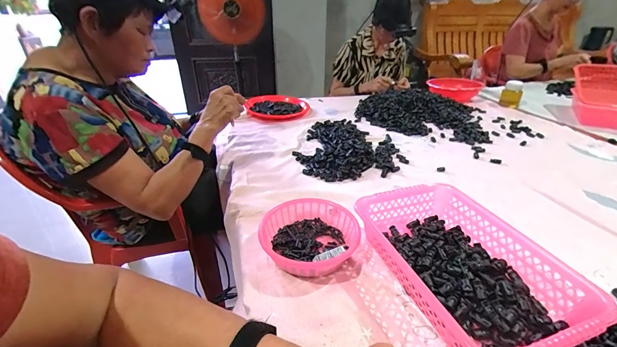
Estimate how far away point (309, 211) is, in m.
0.49
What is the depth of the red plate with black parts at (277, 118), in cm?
119.7
